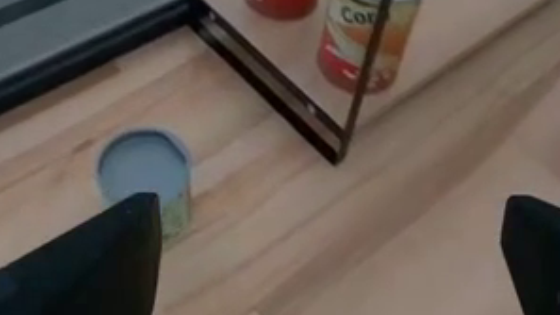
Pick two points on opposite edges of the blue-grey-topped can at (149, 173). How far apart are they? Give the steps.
Real size ≈ 6.9 cm
Edges: (106, 146), (189, 200)
Size in the image = sqrt((189 - 106)^2 + (200 - 146)^2) = 99 px
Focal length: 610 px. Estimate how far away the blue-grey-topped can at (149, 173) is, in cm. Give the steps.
Distance from the camera = focal length * real size / size in the image = 610 * 6.9 / 99 = 42.5 cm
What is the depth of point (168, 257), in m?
0.435
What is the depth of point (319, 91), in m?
0.485
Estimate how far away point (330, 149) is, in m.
0.494
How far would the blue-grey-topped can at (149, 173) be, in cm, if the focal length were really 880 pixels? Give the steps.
Distance from the camera = focal length * real size / size in the image = 880 * 6.9 / 99 = 61.3 cm
